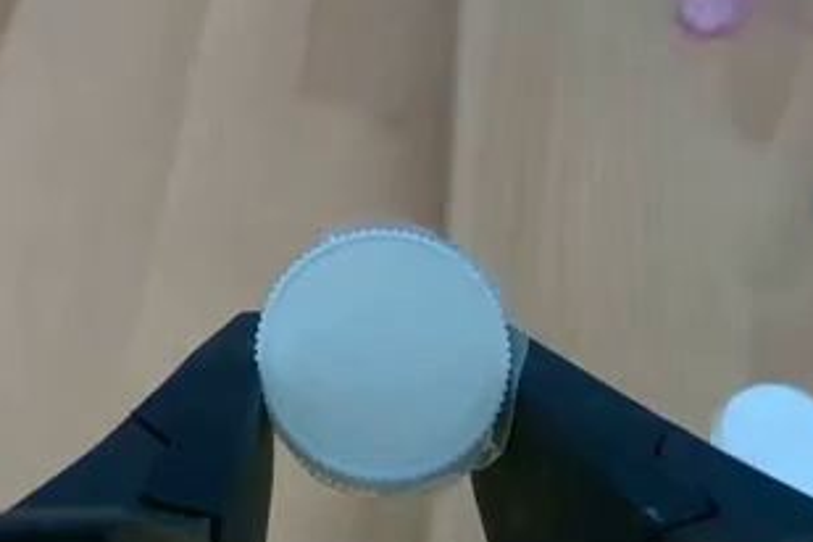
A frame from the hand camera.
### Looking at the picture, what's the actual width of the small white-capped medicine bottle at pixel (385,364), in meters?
I'd put it at 0.028 m.

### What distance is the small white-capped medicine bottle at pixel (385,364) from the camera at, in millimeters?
Roughly 90 mm from the viewpoint.

